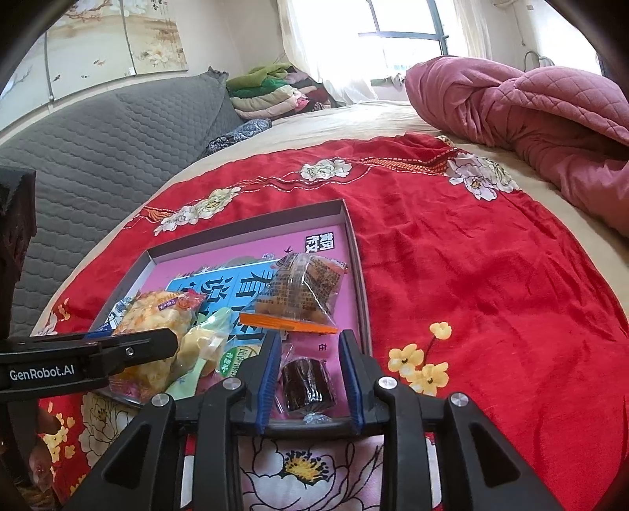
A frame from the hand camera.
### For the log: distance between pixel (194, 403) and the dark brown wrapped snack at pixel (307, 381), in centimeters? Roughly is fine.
6 cm or so.

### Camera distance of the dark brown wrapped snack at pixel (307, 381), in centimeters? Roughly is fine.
Close to 12 cm.

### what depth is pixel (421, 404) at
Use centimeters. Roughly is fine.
7 cm, roughly.

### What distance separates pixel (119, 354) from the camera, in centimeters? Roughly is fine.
Approximately 9 cm.

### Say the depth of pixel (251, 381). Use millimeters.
I'd say 82 mm.

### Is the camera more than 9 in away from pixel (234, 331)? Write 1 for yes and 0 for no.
0

